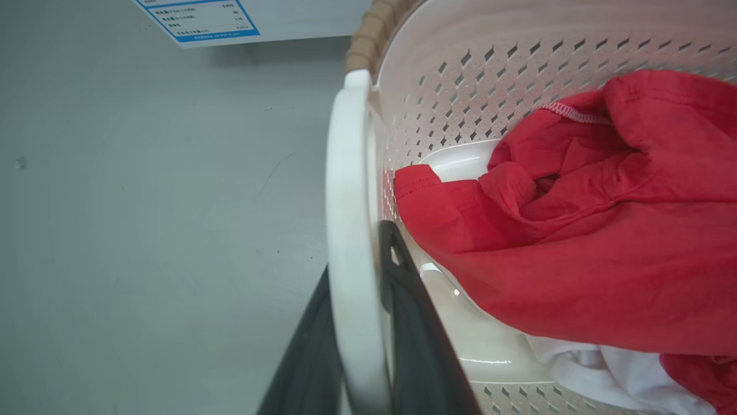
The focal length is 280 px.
distance from camera to the blue-bordered label @ x=201, y=21:
20.1 centimeters
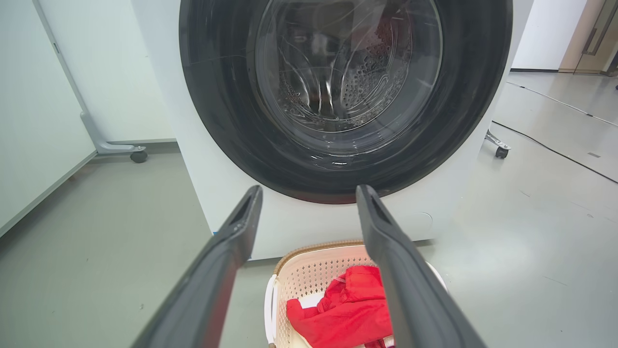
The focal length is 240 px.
distance from camera to the basket @ x=309, y=270:
49.3 centimeters
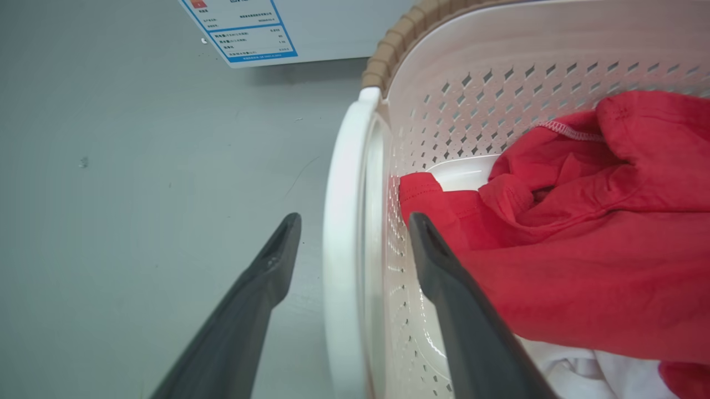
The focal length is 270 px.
distance from camera to pixel x=629, y=237:
13.0 centimeters
